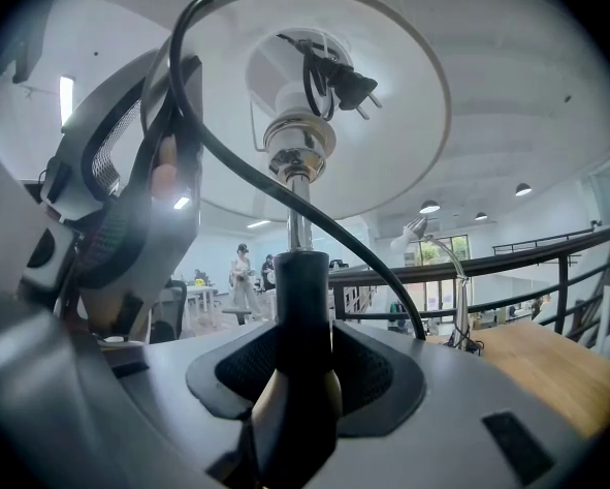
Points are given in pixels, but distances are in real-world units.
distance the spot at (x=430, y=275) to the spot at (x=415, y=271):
0.076 m
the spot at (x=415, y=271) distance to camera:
0.644 m
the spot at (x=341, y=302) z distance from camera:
0.830 m
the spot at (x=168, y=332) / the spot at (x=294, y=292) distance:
1.227 m
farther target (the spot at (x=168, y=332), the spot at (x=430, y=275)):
the spot at (x=168, y=332)
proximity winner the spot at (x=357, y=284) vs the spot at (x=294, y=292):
the spot at (x=294, y=292)
